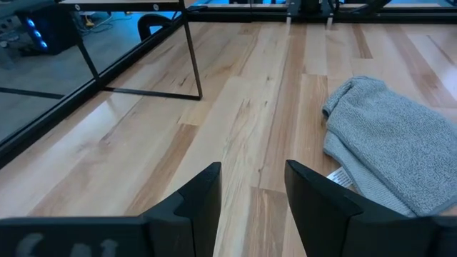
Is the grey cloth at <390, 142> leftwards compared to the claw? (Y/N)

N.

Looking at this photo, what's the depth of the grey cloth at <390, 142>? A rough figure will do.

0.27 metres.

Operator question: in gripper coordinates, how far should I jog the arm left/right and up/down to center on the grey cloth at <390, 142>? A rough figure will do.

Right: 0.18 metres / down: 0.05 metres.

